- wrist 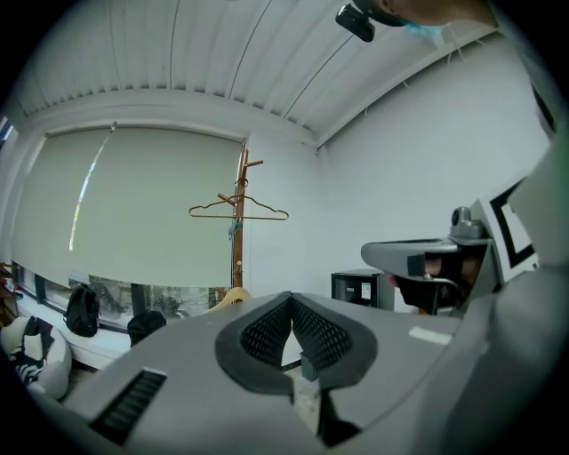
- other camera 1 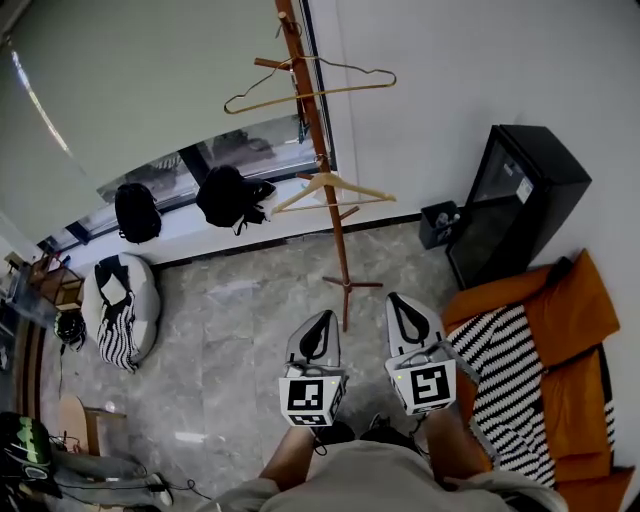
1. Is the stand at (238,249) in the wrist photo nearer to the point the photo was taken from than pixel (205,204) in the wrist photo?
yes
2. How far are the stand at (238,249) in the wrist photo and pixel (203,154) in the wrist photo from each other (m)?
1.30 metres
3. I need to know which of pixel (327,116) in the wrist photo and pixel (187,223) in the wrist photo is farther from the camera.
pixel (327,116) in the wrist photo
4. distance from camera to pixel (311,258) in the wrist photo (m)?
1.40 metres
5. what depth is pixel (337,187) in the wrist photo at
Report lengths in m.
1.54 metres
